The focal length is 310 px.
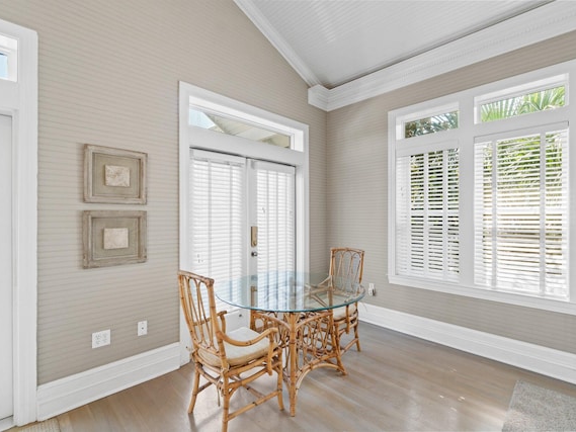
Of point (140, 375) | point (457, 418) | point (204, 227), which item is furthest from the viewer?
point (204, 227)

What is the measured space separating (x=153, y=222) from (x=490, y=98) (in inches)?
139

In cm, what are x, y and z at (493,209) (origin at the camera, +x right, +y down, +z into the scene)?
(205, -6, 300)

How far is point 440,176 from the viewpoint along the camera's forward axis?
339cm

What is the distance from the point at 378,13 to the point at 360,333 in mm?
3539

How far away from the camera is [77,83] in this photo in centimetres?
235

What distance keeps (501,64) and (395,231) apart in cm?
201

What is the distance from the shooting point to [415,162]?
3.60m

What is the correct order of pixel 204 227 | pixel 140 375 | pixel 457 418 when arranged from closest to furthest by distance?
pixel 457 418
pixel 140 375
pixel 204 227

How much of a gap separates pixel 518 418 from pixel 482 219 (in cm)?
174

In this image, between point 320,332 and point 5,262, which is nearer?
point 5,262

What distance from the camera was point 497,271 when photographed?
117 inches

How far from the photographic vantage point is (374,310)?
395 cm

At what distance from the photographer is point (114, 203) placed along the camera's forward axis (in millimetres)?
2532

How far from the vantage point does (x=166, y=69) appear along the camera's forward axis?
9.27 ft

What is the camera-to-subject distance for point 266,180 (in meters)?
3.86

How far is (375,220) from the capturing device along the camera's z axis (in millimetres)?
3948

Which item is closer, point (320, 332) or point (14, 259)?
point (14, 259)

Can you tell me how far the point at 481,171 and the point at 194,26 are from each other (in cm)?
322

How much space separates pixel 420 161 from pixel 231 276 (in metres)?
2.57

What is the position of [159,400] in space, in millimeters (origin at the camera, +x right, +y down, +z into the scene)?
(-981, 1409, 2363)

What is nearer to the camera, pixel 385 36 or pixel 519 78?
pixel 519 78

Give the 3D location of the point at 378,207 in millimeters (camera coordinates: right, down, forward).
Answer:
(1166, -105, 3920)
